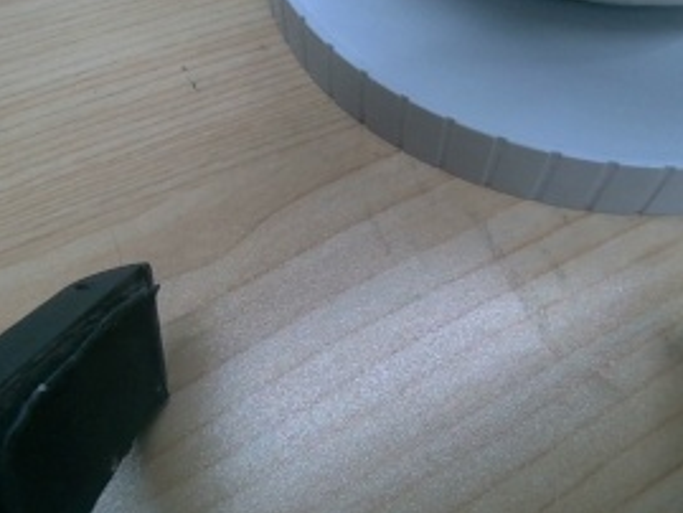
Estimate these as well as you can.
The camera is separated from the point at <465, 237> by fourteen centimetres.
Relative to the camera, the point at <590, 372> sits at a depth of twelve centimetres.
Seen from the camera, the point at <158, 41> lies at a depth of seventeen centimetres.
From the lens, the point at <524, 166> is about fourteen centimetres away.
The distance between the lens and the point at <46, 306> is eight centimetres.
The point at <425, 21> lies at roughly fifteen centimetres from the camera.
